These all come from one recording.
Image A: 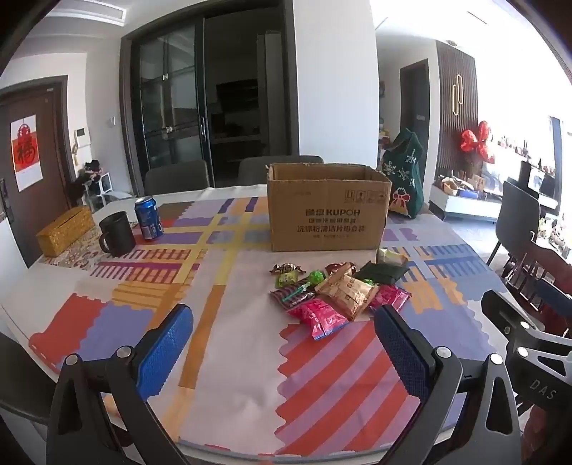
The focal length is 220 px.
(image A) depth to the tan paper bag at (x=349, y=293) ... 30cm
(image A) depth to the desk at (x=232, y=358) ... 25cm
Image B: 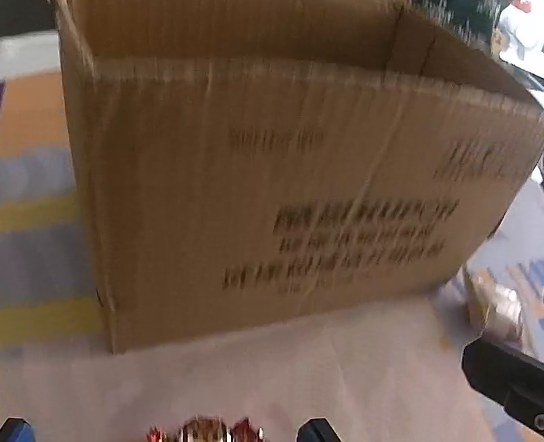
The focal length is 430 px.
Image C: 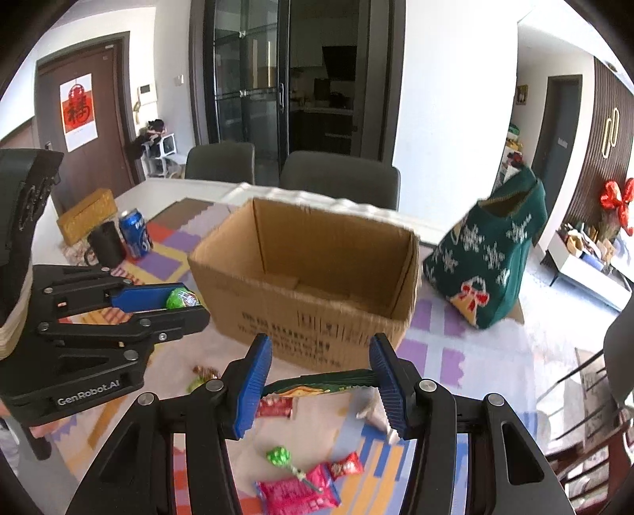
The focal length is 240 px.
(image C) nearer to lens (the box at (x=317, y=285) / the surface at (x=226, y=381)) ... The surface at (x=226, y=381)
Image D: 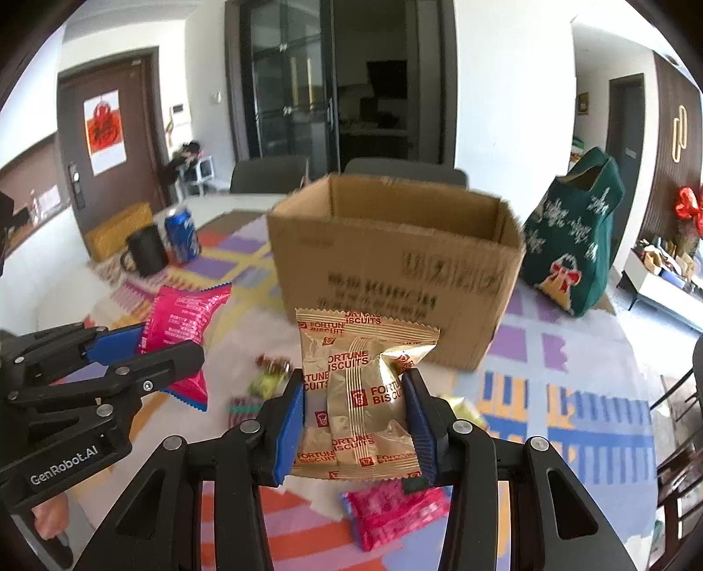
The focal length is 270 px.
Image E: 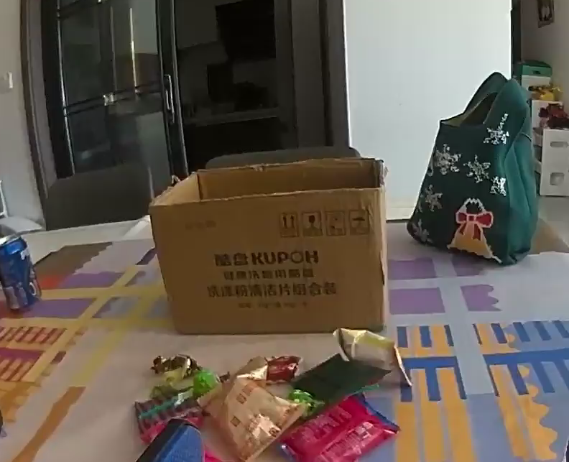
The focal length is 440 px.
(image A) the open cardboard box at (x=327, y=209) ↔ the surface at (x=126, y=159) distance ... 206cm
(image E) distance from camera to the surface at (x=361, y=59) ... 151cm
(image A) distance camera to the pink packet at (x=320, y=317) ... 27cm
